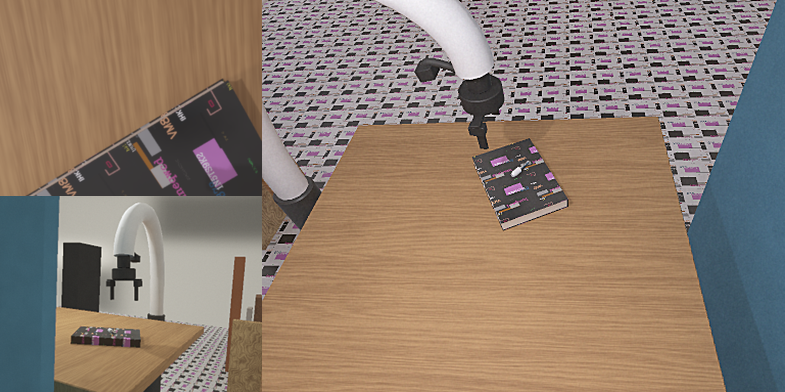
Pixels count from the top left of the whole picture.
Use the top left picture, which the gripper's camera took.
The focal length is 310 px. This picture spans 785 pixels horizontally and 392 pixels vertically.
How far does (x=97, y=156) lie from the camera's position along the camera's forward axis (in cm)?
26.5

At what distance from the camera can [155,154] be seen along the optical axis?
241 millimetres

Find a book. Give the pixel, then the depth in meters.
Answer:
(171, 174), 0.241 meters

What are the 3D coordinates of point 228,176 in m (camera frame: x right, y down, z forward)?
(0.079, 0.064, 0.236)

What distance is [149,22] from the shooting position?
253 mm

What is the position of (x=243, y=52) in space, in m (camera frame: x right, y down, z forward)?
(0.093, -0.038, 0.246)

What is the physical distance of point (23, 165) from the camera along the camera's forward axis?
0.280m

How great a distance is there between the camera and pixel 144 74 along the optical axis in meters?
0.259

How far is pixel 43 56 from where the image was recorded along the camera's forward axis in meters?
0.267

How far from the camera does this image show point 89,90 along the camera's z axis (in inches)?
10.45

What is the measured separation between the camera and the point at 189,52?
0.827ft
